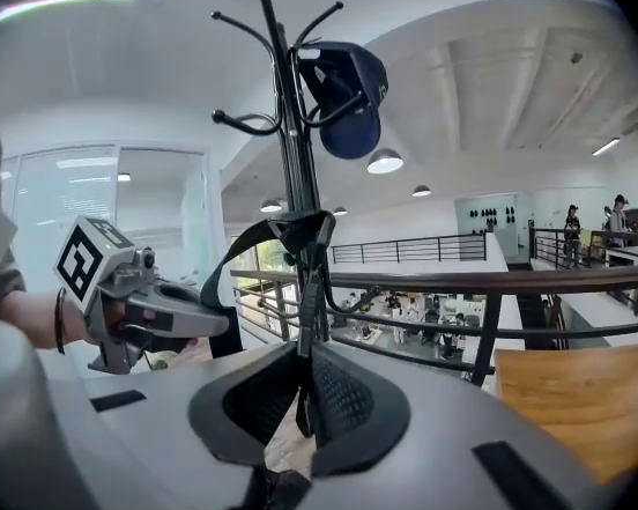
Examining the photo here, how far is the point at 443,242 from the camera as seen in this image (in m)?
4.87

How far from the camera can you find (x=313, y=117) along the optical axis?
272mm

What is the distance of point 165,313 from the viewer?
117 millimetres

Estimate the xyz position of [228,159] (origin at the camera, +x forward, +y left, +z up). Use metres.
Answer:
(1.576, 0.938, 1.024)

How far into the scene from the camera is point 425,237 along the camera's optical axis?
5144 millimetres

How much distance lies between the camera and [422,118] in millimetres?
2829

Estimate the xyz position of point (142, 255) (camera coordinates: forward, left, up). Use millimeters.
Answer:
(146, 202, 2)

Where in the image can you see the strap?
(303, 233)

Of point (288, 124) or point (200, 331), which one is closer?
point (200, 331)

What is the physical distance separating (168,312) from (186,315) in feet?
0.06

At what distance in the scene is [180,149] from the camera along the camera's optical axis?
1354 mm

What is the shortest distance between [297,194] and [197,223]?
2.01 m

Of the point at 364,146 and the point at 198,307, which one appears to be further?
the point at 364,146

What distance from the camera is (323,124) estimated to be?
25.4 cm

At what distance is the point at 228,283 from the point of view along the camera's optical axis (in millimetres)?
1768

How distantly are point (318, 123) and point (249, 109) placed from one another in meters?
1.66
